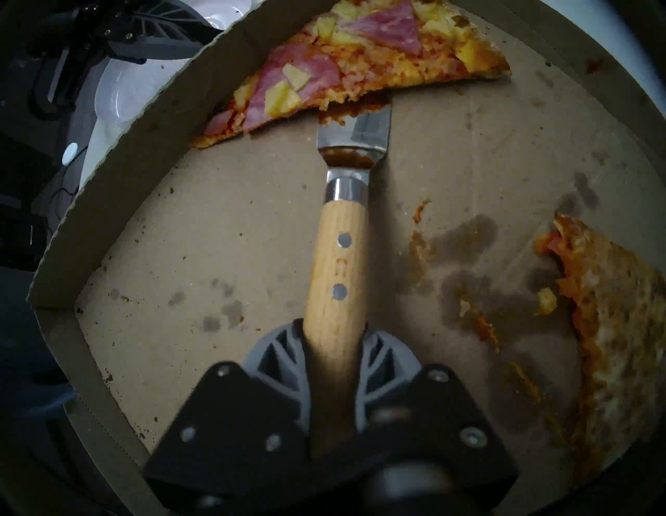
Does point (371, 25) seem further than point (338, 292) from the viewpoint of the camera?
Yes

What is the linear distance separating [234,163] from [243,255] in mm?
64

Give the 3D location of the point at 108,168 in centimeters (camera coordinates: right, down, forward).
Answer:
(-14.4, -5.4, 14.2)

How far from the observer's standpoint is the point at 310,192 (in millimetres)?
154

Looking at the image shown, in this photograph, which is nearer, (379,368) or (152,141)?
(379,368)

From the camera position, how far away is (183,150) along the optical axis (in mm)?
174

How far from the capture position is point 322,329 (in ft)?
0.322

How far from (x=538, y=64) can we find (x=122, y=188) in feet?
1.011

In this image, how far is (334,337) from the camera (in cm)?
9.7

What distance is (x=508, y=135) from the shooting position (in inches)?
5.36

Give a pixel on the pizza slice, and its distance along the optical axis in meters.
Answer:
[360,61], 0.152 meters

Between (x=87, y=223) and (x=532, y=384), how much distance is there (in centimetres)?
29.5

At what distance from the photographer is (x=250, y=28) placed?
143mm

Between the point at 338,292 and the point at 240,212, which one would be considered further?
the point at 240,212

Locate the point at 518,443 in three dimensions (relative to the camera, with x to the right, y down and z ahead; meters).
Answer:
(0.103, 0.104, 0.108)

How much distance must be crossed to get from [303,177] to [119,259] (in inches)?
6.14

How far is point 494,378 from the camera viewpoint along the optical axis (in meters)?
0.118

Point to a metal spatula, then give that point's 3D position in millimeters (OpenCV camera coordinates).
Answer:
[355,133], at (16, -72, 150)

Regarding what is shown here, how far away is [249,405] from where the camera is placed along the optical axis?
2.47 inches
